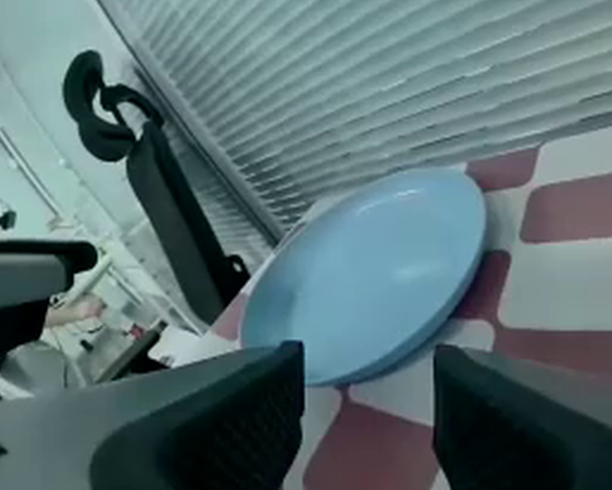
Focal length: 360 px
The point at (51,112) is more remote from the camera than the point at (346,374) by 95.1 centimeters.
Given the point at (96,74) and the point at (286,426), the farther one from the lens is the point at (96,74).
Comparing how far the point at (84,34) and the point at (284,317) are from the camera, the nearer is the point at (284,317).
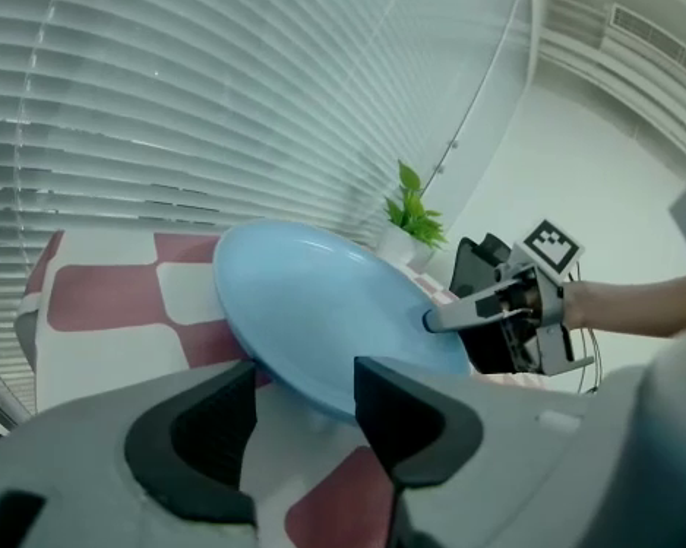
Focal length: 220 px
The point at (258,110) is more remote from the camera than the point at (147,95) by 9.9 centimeters.
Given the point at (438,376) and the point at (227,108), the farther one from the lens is the point at (227,108).
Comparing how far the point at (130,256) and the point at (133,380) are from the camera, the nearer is the point at (133,380).
